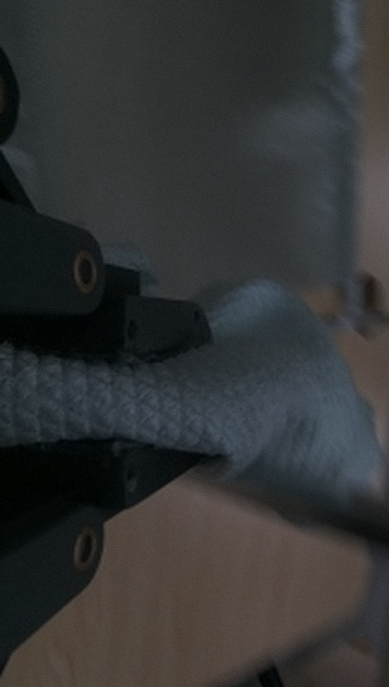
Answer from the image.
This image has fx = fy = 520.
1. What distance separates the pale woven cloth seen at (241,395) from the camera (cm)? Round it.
9 cm
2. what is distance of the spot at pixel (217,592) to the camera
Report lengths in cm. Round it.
29 cm
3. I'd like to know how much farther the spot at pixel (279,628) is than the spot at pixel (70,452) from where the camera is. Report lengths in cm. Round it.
27 cm
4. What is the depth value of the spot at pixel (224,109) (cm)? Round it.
26 cm
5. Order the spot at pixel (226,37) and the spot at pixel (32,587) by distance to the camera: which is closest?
the spot at pixel (32,587)
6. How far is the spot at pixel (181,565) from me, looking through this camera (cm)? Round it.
27 cm
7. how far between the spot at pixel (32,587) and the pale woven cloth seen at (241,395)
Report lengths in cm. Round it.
5 cm
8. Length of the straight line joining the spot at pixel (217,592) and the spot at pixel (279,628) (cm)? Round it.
9 cm
